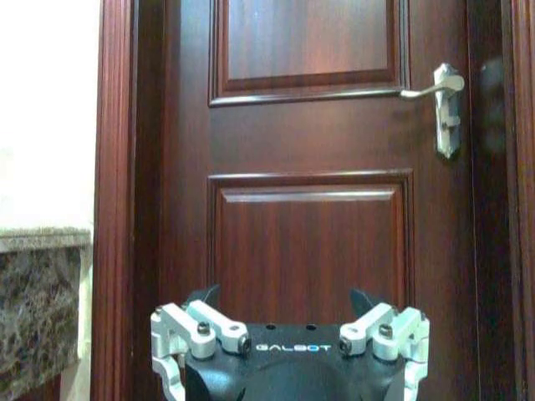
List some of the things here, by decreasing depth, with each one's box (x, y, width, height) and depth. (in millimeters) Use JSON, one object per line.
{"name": "brown wooden door", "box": [160, 0, 318, 400], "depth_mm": 617}
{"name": "silver door handle", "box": [400, 63, 65, 96], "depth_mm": 538}

